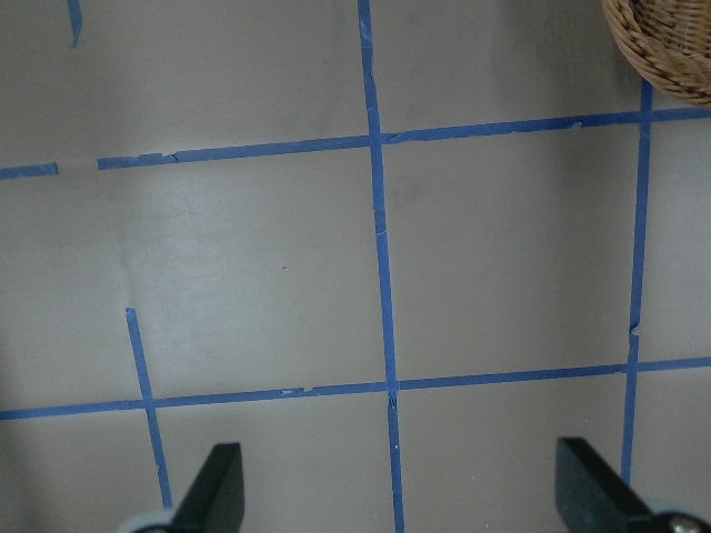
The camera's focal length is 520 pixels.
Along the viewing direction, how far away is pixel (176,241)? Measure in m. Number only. 0.479
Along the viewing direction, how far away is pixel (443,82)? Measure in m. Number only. 0.441
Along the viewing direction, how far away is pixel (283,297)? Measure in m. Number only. 0.491
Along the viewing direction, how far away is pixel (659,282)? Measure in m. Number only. 0.485
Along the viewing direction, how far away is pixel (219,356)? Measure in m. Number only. 0.507
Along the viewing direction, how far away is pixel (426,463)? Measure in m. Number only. 0.535
